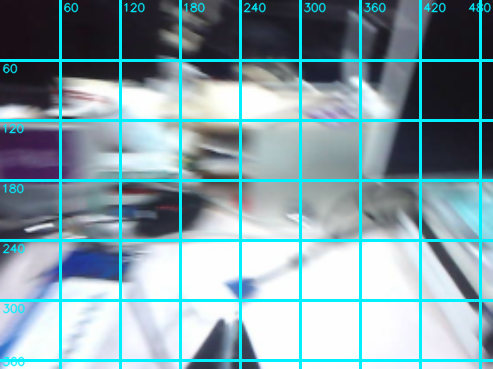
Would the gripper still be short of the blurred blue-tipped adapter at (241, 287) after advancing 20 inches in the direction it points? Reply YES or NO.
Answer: NO
